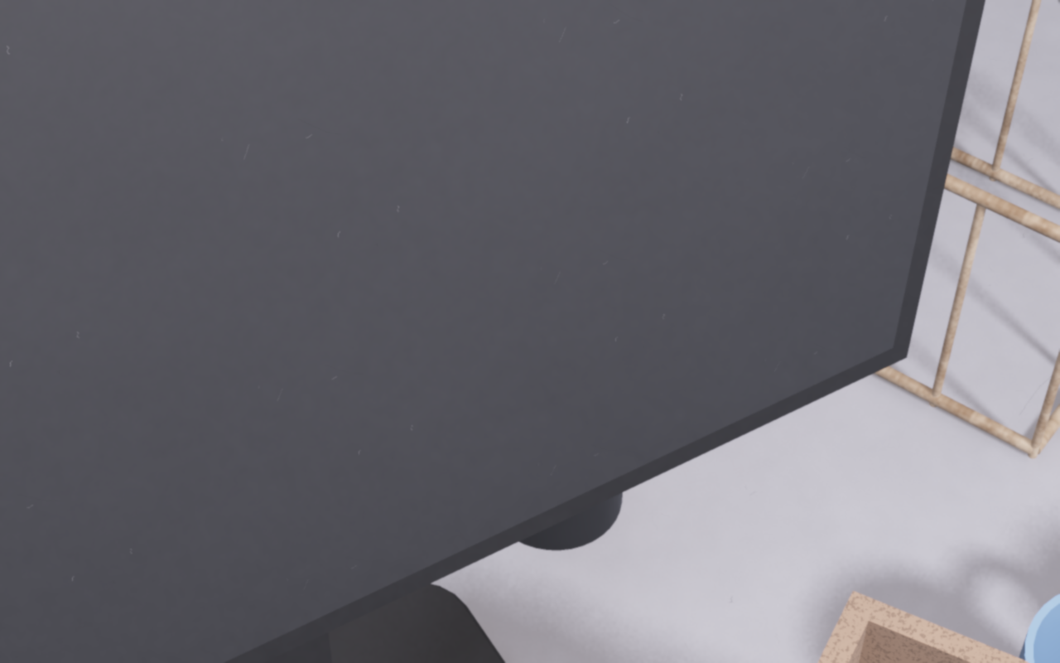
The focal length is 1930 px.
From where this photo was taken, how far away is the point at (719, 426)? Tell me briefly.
Around 690 mm.
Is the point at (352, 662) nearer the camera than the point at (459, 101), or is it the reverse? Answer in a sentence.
That's the point at (459, 101).
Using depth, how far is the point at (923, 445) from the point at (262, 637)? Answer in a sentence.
It comes to 370 mm.
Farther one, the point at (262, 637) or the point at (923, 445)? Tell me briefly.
the point at (923, 445)
